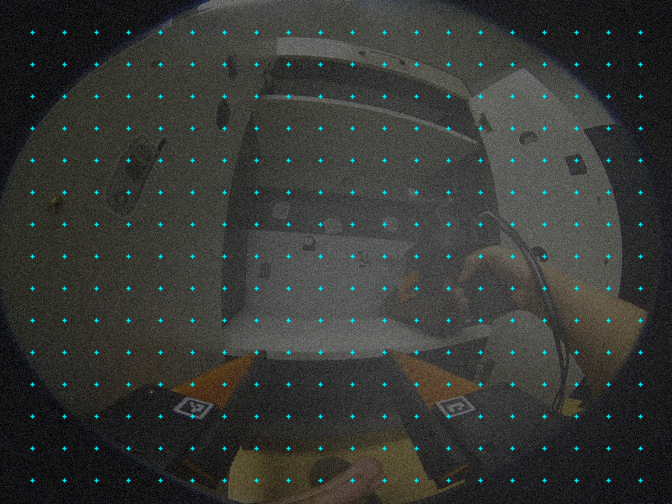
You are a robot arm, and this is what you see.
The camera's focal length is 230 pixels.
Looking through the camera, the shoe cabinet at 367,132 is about 409 millimeters away.
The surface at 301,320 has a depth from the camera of 424 millimeters.
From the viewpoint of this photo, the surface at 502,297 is 196 millimeters away.
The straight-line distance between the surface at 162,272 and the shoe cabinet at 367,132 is 460 millimeters.
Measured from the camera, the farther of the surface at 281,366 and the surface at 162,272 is the surface at 281,366.
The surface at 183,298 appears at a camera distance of 139 millimeters.
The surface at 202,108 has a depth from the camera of 117 millimeters.
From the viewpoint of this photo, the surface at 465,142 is 374 millimeters away.
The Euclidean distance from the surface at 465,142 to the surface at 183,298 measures 562 millimeters.
